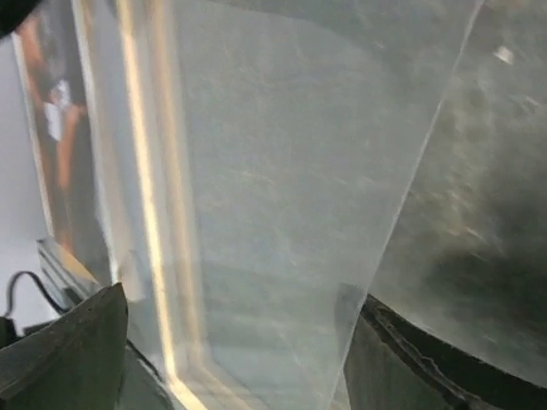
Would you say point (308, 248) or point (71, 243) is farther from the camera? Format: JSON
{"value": "point (71, 243)"}
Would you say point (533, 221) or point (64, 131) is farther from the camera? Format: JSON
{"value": "point (64, 131)"}
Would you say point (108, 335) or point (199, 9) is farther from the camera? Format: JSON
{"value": "point (199, 9)"}
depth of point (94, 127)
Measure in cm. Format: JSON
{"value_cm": 39.0}
